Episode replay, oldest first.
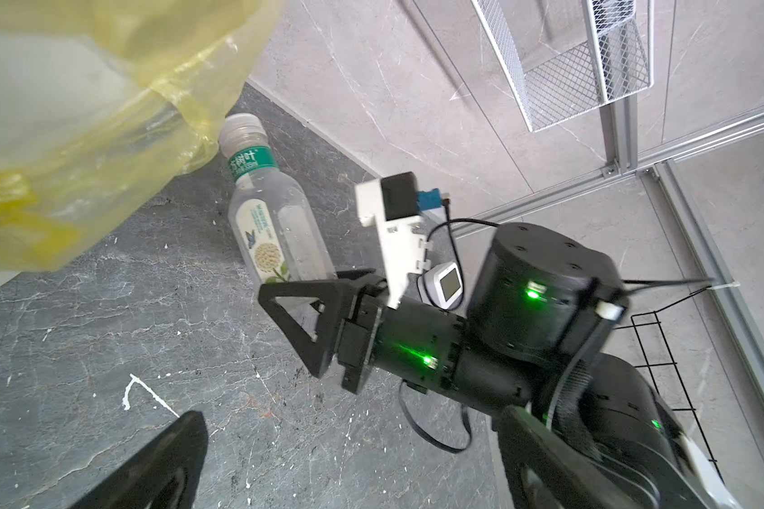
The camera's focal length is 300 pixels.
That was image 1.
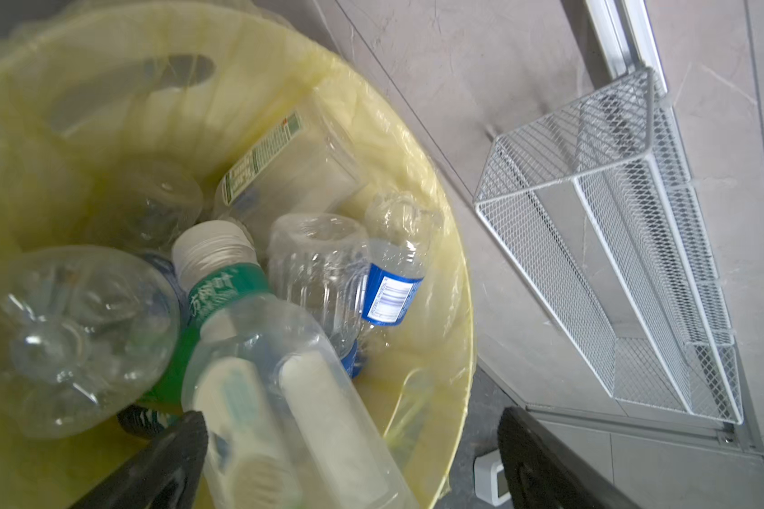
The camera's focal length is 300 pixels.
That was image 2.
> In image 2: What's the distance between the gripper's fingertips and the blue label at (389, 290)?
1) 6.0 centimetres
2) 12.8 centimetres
2
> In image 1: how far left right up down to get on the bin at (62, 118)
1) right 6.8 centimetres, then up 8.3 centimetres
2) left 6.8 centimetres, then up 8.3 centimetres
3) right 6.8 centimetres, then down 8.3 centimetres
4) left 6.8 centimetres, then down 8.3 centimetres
2
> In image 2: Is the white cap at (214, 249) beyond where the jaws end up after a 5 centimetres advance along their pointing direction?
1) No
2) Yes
2
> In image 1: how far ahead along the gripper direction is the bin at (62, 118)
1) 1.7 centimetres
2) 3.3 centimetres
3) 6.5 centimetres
1
